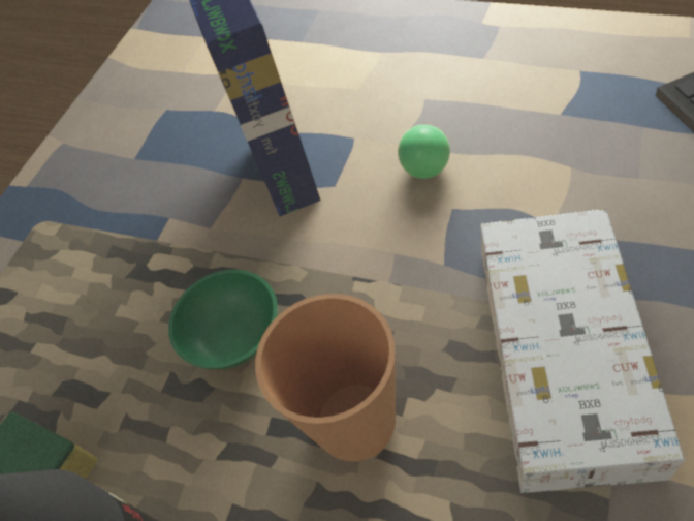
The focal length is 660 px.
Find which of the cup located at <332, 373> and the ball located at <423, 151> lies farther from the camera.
the ball
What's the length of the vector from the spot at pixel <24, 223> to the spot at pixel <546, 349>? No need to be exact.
461mm
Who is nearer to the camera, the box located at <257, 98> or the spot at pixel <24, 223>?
the box located at <257, 98>
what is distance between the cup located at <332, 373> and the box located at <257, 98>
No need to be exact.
192mm
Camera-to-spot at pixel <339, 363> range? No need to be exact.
427mm
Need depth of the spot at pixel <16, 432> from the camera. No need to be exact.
438mm
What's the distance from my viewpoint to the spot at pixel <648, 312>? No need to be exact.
444mm
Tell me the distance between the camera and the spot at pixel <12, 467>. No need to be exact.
425mm
